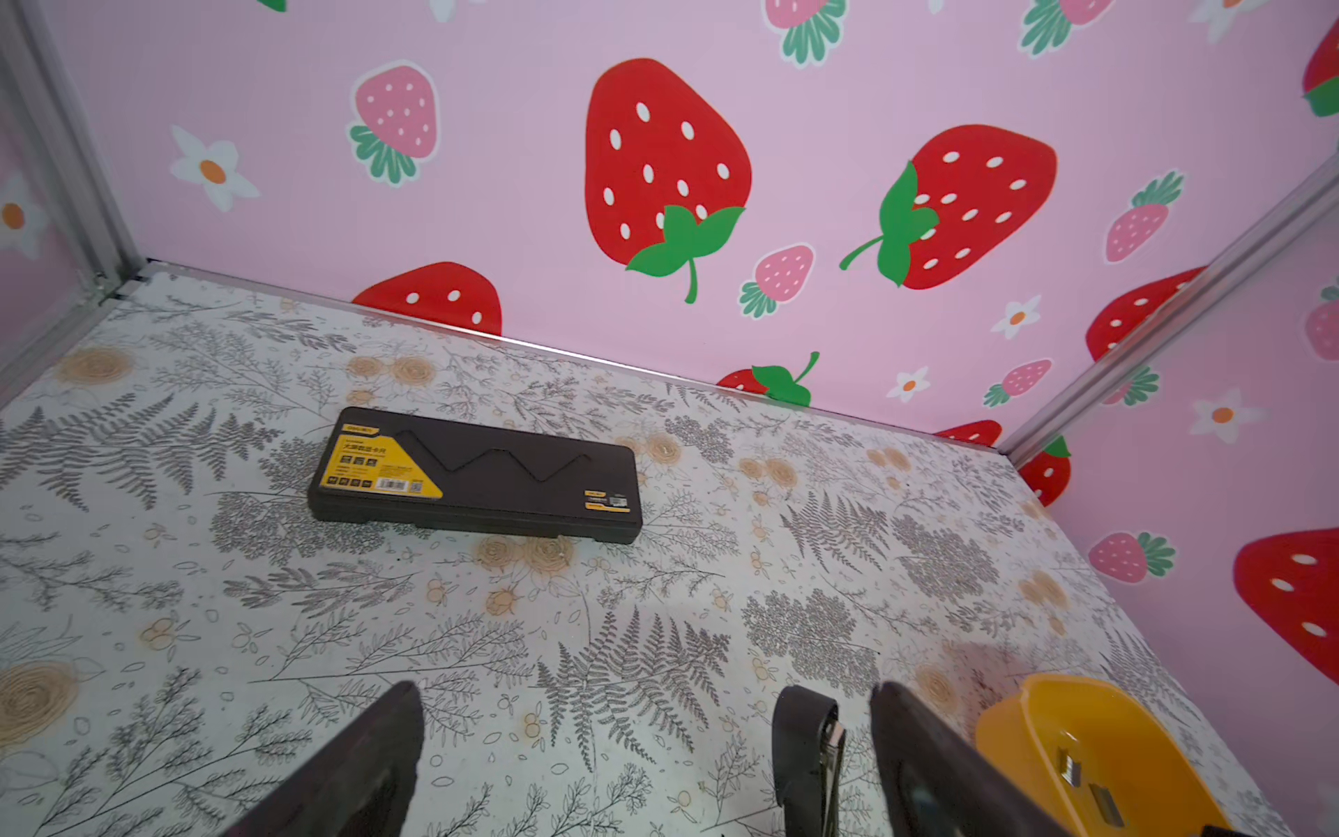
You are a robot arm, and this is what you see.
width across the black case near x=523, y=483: 89 mm
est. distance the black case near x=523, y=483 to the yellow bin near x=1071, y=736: 546 mm
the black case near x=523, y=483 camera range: 388 mm
